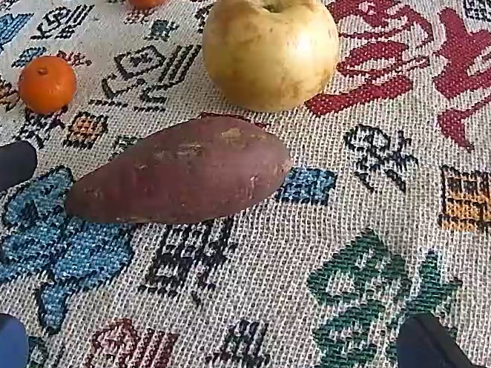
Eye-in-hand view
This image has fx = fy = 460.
Can I get the width of the sweet potato?
(A) 5.9 centimetres
(B) 9.5 centimetres
(C) 3.7 centimetres
(D) 15.2 centimetres
C
real length of the sweet potato?
(A) 21.8 centimetres
(B) 9.2 centimetres
(C) 14.1 centimetres
(D) 5.9 centimetres
B
Which is farther out, the orange @ 47,80 or the sweet potato?
(A) the orange
(B) the sweet potato
A
